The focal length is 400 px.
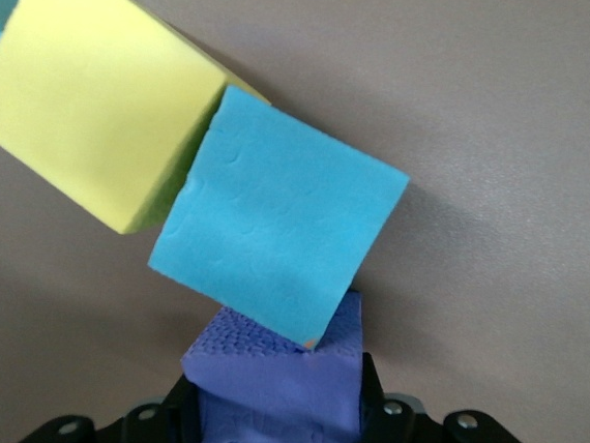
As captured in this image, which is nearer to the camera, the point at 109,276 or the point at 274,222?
the point at 274,222

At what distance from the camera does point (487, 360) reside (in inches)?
6.70

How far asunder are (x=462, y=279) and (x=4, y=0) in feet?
0.635

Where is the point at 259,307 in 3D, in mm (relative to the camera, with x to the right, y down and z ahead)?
(-11, 27, 124)

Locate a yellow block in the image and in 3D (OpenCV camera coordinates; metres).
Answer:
[96, 110], at (-0.058, -0.033, 0.119)

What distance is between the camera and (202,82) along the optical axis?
0.114 m

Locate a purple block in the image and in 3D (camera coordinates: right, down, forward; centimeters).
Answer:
(276, 397), at (-0.6, 5.6, 12.6)

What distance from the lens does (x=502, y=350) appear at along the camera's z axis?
0.168 meters

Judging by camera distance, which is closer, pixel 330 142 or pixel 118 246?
pixel 330 142

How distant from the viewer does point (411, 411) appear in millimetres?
111

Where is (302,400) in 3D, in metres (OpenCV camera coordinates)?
(0.003, 0.056, 0.125)

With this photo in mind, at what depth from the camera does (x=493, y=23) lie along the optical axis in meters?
0.151

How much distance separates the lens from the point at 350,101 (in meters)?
0.164

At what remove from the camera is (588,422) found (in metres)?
0.167

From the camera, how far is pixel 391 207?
11.3cm

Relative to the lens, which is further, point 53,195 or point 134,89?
point 53,195

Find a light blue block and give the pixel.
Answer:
(276, 248)

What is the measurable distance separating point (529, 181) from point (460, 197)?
0.028 meters

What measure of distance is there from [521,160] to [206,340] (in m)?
0.138

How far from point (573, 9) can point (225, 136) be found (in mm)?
140
